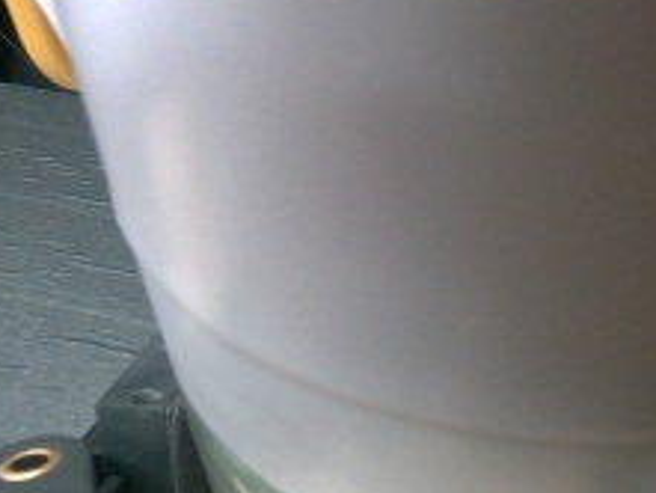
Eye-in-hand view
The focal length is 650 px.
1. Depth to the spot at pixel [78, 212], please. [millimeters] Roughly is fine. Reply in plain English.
276 millimeters.
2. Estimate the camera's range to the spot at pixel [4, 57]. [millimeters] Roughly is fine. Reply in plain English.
1691 millimeters, roughly.
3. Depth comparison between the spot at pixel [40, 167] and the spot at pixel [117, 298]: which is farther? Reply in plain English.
The more distant is the spot at pixel [40, 167].
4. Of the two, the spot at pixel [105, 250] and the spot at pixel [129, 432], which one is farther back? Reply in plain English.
I think the spot at pixel [105, 250].
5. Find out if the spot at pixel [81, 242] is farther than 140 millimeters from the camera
yes
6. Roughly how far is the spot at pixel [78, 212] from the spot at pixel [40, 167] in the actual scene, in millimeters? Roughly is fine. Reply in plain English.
That's roughly 43 millimeters.
